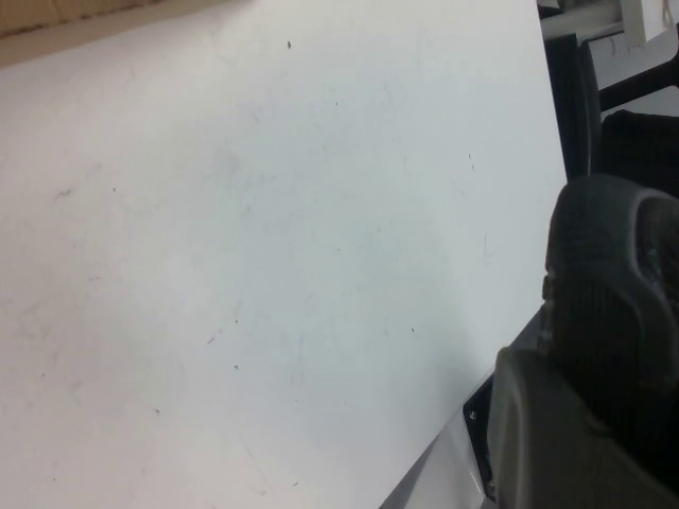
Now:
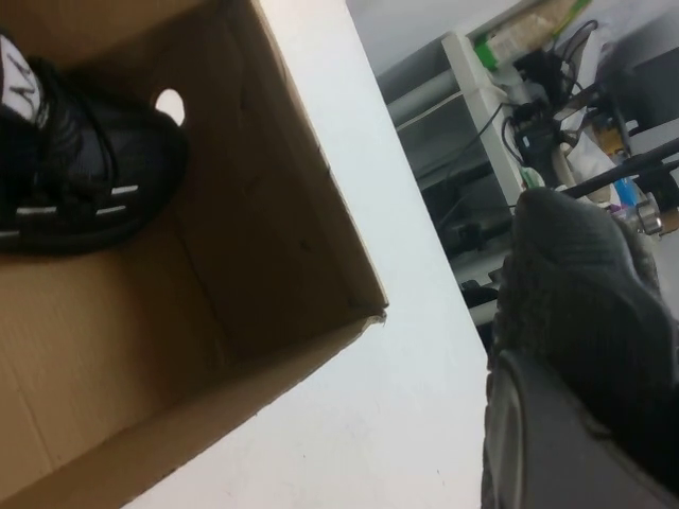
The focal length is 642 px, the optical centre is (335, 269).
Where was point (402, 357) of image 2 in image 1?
[454, 28]
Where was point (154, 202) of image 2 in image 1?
out of view
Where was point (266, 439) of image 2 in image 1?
[298, 75]
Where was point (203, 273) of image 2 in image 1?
out of view
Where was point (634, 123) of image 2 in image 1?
out of view
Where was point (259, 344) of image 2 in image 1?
out of view
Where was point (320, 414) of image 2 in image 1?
[358, 64]
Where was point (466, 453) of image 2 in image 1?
[501, 144]
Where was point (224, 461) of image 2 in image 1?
[252, 85]
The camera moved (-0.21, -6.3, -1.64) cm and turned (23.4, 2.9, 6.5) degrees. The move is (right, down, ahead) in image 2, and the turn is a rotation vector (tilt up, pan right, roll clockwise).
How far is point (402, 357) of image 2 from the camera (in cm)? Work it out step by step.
In image 1: (454, 28)
Lens distortion: small
Without the rotation = (454, 28) rotated by (-23.4, -2.9, -6.5) degrees = (402, 292)
Shift in y = 292 − 357 = -65 px
Pixels from centre = 292 − 269 = 23 px
Depth = (focal length × move down − pixels from centre × move ahead) / shift = (642 × (-6.3) − 23 × (-1.64)) / (-65) = (-4044.6 − (-37.72)) / (-65) = -4006.88 / (-65) = 61.6 cm
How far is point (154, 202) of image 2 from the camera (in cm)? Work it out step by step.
In image 1: out of view, so can't triangulate
Depth by eye ≈ 37.9 cm
